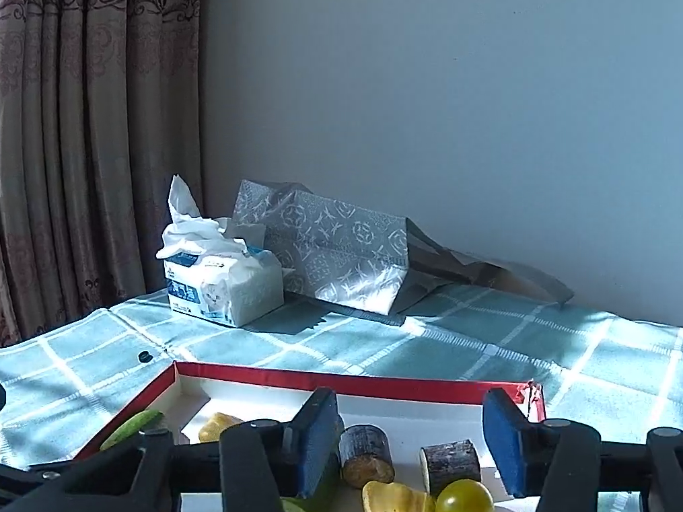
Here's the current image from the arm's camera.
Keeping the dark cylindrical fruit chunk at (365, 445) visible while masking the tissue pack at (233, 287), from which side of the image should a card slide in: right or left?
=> Left
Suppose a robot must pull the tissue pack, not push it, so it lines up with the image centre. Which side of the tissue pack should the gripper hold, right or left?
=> Right
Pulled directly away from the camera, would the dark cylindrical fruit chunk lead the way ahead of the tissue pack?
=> No
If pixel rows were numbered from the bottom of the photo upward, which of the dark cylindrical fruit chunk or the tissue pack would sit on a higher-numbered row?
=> The tissue pack
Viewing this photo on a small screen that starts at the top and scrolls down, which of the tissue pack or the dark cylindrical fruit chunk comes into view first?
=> The tissue pack
